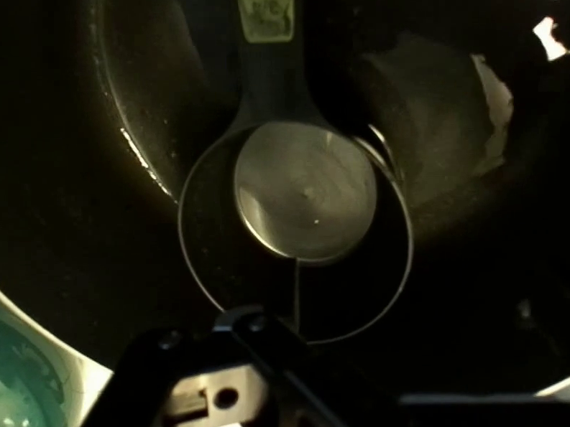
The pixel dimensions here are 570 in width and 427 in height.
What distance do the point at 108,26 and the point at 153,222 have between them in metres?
0.07

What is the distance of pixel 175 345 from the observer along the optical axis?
11.1cm

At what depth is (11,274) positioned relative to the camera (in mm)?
157

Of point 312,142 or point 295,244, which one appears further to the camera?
point 295,244

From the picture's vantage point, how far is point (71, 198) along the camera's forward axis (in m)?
0.18

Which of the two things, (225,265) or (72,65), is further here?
(225,265)

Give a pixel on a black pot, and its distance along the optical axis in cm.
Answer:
(23, 191), 16.5 cm

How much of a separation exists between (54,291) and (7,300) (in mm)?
15

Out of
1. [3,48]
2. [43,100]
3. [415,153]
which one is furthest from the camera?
[415,153]

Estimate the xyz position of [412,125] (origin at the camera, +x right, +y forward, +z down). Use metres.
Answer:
(0.051, 0.209, -0.035)

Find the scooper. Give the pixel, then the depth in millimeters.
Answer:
(296, 170), 228 millimeters

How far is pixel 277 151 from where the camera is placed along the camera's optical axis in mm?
222

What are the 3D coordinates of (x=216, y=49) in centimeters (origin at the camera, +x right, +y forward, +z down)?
(-2.5, 20.1, -6.2)

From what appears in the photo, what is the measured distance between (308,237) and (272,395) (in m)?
0.14

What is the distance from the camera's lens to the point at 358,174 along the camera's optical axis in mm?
226

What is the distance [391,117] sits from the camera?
0.21 m

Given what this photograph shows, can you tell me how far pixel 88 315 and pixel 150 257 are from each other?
0.114 ft

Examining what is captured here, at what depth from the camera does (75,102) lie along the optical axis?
183 mm

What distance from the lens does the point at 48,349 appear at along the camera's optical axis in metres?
0.34
